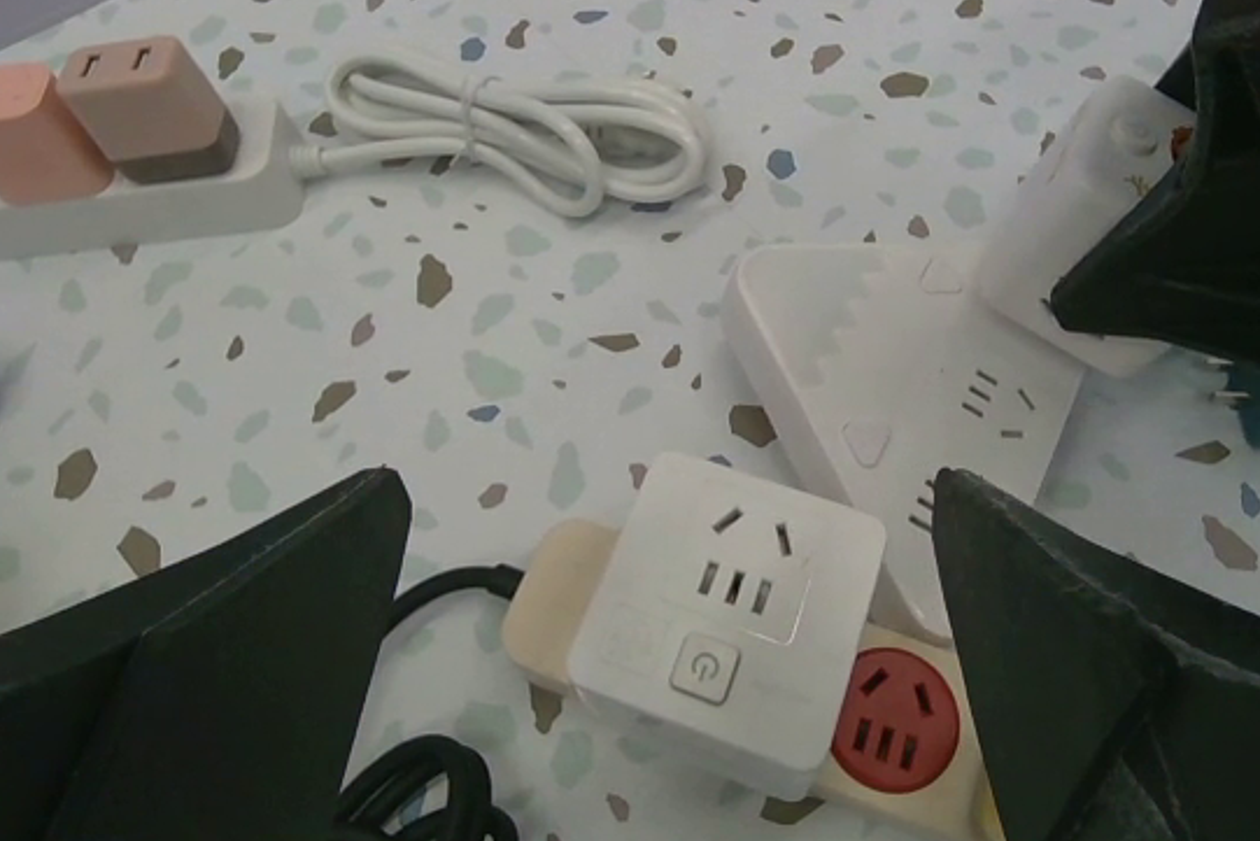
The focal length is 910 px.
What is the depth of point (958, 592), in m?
0.13
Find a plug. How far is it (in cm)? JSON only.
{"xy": [145, 99], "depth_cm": 31.2}
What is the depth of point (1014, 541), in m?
0.11
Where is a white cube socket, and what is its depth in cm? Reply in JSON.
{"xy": [718, 634], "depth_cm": 19.7}
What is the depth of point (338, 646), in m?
0.12
